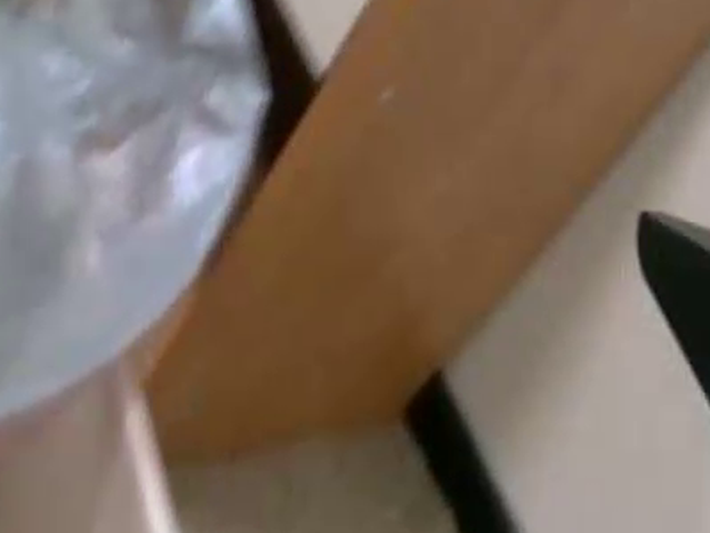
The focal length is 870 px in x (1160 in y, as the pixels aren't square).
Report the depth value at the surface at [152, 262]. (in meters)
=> 0.283
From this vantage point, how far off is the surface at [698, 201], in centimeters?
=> 64.8
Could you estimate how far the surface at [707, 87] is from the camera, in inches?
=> 25.2
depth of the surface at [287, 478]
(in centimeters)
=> 70.6
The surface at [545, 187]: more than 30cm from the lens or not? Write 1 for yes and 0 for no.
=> 1
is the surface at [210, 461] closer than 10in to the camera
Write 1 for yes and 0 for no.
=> 0
